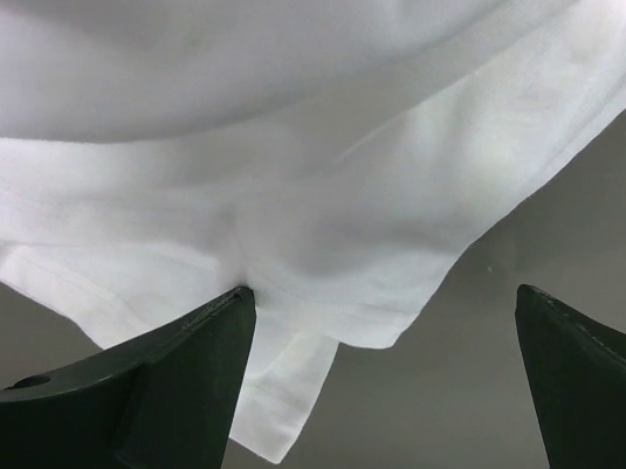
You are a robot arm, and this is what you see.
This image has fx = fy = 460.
How far must the arm move sideways so the gripper is aligned with the cloth seen at (302, 132) (millimeters)?
=> Left 22 mm.
remaining end effector advance to the cloth seen at (302, 132) (millimeters)?
=> Approximately 20 mm.
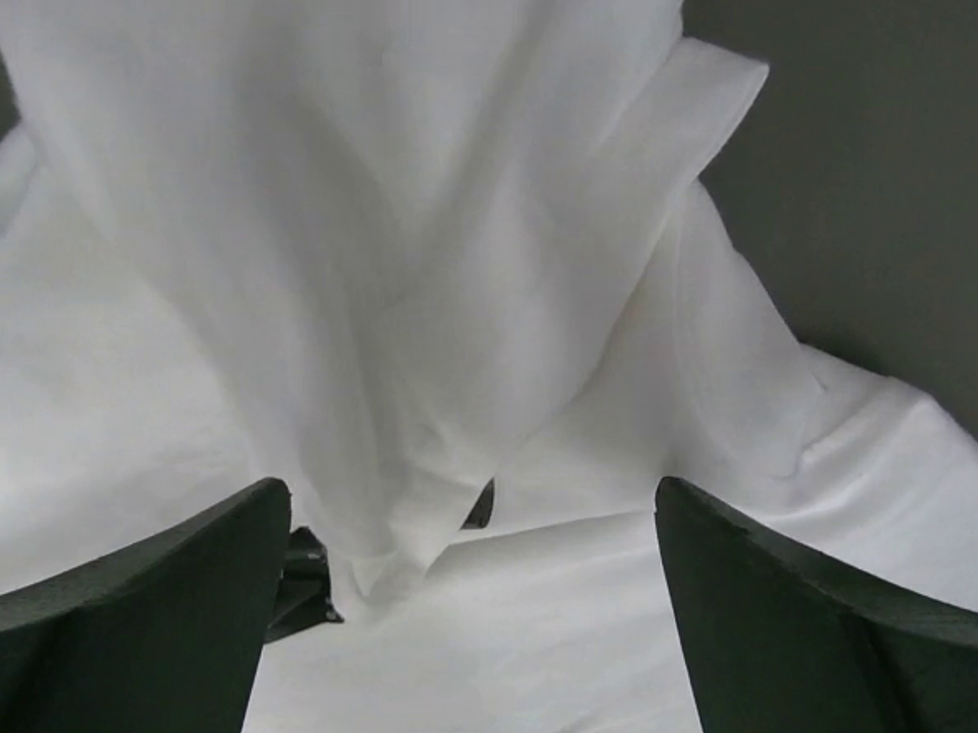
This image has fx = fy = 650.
How far must the arm move sideways so the gripper is aligned with the cloth seen at (383, 255) (millimeters)?
=> Left 24 mm.
remaining end effector advance to the cloth seen at (383, 255) (millimeters)?
=> Approximately 58 mm.
